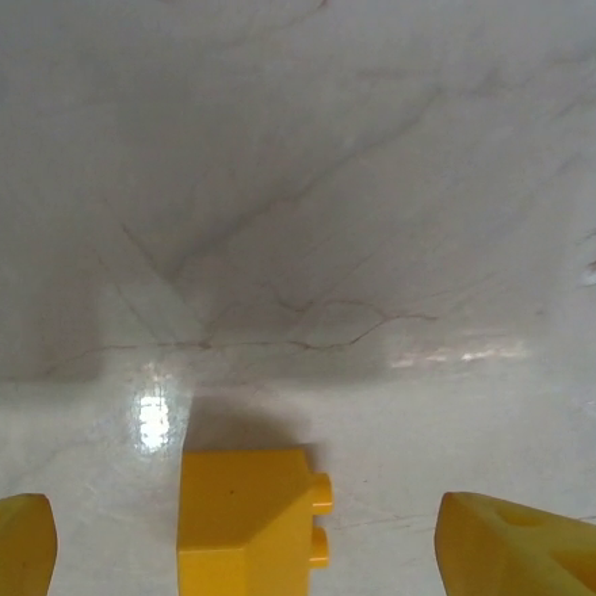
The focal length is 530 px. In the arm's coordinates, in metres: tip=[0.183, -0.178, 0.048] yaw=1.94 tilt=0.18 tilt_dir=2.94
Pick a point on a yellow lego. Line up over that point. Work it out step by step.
Yellow lego: pixel (237, 537)
Going straight down, the gripper lands at: (229, 428)
Offset right in the image ≈ -0.001 m
Offset up in the image ≈ -0.007 m
Image right, in the arm's axes = (cos(yaw), sin(yaw)) = (cos(1.94), sin(1.94)) = (-0.361, 0.933)
Image up, in the arm's axes = (-sin(yaw), cos(yaw)) = (-0.933, -0.361)
Move = offset right × image right + offset up × image up = -0.001 × (-0.361, 0.933) + (-0.007) × (-0.933, -0.361) = (0.007, 0.002) m
Target = tip + move = (0.183, -0.178) + (0.007, 0.002) = (0.190, -0.176) m
Distance to move = √(0.007² + 0.002²) = 0.007 m
Lined up before the move (within 0.02 m)? 0.007 < 0.02, so yes
